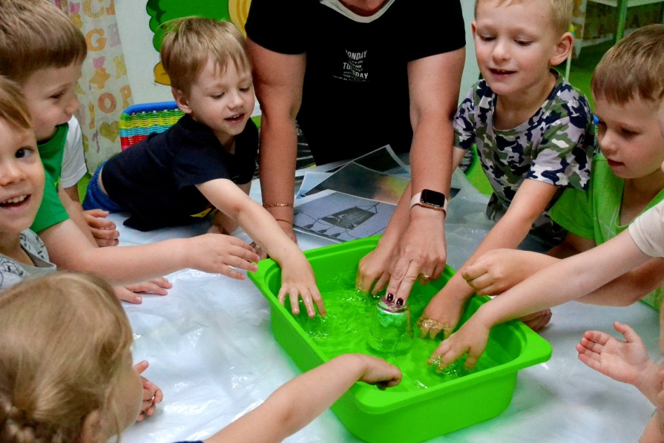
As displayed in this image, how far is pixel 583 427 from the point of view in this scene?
1060mm

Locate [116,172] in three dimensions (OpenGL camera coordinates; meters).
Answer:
(-0.48, 0.11, -1.64)

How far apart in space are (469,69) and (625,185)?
2318 millimetres

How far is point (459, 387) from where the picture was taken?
3.25 ft

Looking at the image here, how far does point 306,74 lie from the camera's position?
1720 mm

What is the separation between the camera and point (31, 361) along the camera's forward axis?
2.30ft

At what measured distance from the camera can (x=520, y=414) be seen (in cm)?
109

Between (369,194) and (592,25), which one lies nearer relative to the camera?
(369,194)

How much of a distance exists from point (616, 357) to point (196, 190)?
0.89 meters

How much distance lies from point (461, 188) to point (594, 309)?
54 cm

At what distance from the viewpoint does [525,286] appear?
1.17 meters

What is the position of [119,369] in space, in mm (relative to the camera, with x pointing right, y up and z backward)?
(-224, -156, -785)

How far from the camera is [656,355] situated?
120 centimetres

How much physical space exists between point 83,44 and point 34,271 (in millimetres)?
441

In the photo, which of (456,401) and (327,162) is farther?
(327,162)

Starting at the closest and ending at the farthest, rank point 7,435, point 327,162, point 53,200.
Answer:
point 7,435, point 53,200, point 327,162

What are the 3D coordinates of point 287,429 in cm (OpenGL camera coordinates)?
(-6, -26, -94)

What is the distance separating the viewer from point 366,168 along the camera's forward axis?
181cm

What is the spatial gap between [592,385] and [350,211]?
67 cm

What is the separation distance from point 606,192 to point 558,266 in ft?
0.85

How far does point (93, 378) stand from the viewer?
0.73 metres

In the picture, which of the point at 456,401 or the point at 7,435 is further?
the point at 456,401

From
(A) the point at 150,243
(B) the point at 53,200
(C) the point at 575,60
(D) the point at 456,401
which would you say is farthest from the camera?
(C) the point at 575,60
